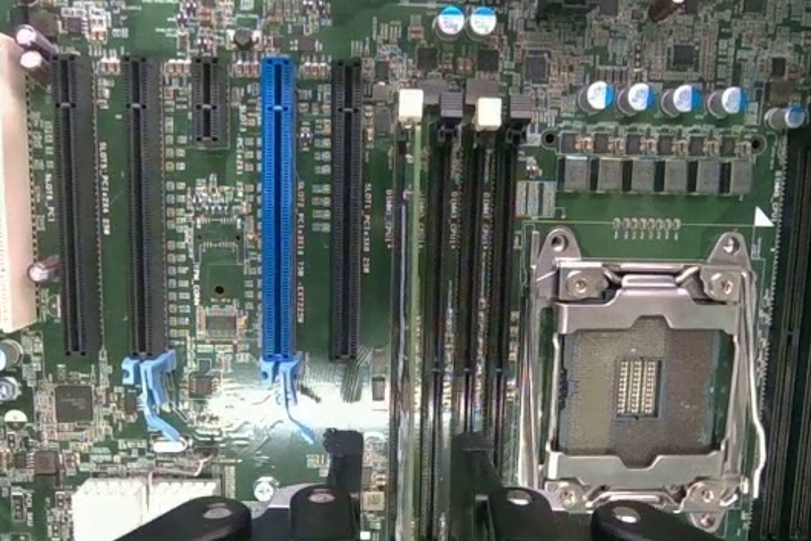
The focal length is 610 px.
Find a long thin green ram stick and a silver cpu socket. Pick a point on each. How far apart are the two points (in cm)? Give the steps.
Long thin green ram stick: at (403, 350), depth ≈ 19.5 cm
Silver cpu socket: at (641, 365), depth ≈ 19.6 cm
Offset across the image ≈ 7.8 cm
Depth offset = 19.6 - 19.5 = 0.1 cm
Distance = √(offset across the image² + depth offset²) = √(7.8² + 0.1²) = 7.8 cm
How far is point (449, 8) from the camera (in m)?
0.17
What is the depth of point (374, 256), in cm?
19.2
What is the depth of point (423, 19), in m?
0.18
